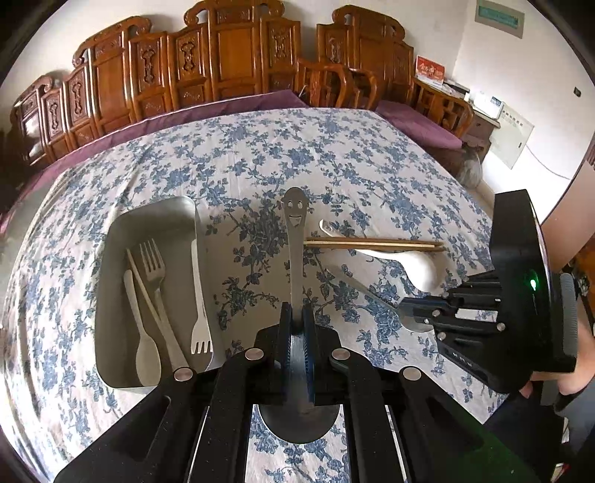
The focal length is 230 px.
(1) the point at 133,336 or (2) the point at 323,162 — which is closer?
(1) the point at 133,336

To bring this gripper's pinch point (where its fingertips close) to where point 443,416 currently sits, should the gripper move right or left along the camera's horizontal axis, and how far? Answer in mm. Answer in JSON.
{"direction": "right", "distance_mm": 42}

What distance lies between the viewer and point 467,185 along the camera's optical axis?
4.378 feet

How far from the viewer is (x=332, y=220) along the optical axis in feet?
1.022

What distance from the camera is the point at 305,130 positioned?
19.07 inches

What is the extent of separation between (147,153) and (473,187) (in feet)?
6.482

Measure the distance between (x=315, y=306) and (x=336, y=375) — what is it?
168mm

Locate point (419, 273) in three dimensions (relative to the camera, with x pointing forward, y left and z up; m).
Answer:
(0.244, -0.145, -0.024)

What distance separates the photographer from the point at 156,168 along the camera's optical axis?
0.373 metres

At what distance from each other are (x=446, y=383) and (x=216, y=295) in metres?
0.279

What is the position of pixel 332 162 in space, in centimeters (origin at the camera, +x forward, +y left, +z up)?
(40.2, -6.5, 16.8)

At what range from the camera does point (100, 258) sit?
9.60 inches

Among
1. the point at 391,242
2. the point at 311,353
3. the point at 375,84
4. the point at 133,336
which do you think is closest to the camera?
the point at 311,353

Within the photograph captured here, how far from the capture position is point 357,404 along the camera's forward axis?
50 mm

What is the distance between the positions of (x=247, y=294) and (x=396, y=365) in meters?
0.176

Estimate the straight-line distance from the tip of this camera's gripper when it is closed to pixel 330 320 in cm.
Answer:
10.9

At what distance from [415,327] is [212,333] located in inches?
7.54

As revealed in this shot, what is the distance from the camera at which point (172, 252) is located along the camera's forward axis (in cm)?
25.9

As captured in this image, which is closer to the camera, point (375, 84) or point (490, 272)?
point (490, 272)

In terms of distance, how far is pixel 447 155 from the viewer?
930 mm

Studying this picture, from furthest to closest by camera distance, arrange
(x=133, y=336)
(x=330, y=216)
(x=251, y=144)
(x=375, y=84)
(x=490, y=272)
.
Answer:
(x=375, y=84)
(x=251, y=144)
(x=330, y=216)
(x=133, y=336)
(x=490, y=272)

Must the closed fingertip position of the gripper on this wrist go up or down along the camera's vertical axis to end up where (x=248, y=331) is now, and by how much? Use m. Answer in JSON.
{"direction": "down", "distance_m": 0.044}

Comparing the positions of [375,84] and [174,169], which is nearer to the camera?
[174,169]

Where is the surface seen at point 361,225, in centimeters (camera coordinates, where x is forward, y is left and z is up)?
(31.0, -9.0, 3.8)

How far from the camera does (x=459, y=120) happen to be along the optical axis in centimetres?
91.5

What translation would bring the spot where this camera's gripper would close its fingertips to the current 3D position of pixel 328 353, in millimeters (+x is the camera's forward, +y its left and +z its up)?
(-52, -12, -2)

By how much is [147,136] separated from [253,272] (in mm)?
539
